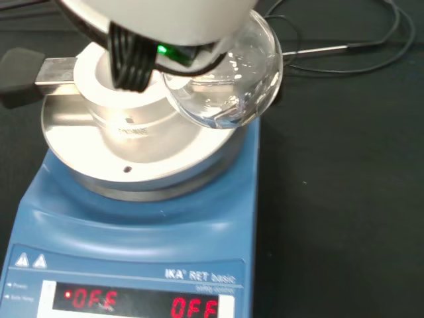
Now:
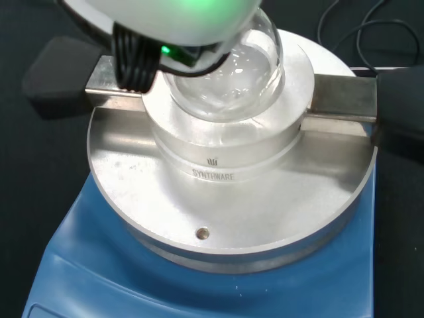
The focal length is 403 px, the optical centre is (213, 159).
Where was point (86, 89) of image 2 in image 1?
[36, 82]
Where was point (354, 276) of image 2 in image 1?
[241, 191]
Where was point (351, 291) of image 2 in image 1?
[239, 201]
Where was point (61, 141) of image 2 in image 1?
[26, 138]
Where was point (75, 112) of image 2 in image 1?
[30, 100]
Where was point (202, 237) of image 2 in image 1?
[128, 172]
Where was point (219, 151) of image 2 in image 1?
[132, 110]
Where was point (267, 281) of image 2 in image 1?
[182, 203]
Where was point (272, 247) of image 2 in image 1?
[175, 171]
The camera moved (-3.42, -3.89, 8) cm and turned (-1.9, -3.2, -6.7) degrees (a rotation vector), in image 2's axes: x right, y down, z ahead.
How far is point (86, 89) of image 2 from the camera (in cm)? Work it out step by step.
Same point in image 1: (36, 82)
Lens distortion: small
Corrected for the turn = (36, 82) rotated by (1.9, 3.2, 6.7) degrees = (72, 51)
Disparity in y = 51 − 89 = -38 px
Pixels from centre = 51 − 159 = -108 px
Depth = (focal length × move down − pixels from centre × move ahead) ÷ disparity = (403 × (-3.89) − (-108) × 8) ÷ (-38) = (-1567.67 − (-864)) ÷ (-38) = -703.67 ÷ (-38) = 18.5 cm
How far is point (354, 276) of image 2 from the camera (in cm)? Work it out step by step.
Same point in image 1: (241, 191)
Lens distortion: small
Corrected for the turn = (241, 191) rotated by (1.9, 3.2, 6.7) degrees = (260, 182)
Disparity in x = 260 − 354 = -94 px
Pixels from centre = 260 − 213 = 47 px
Depth = (focal length × move right − pixels from centre × move ahead) ÷ disparity = (403 × (-3.42) − 47 × 8) ÷ (-94) = (-1378.26 − 376) ÷ (-94) = -1754.26 ÷ (-94) = 18.7 cm
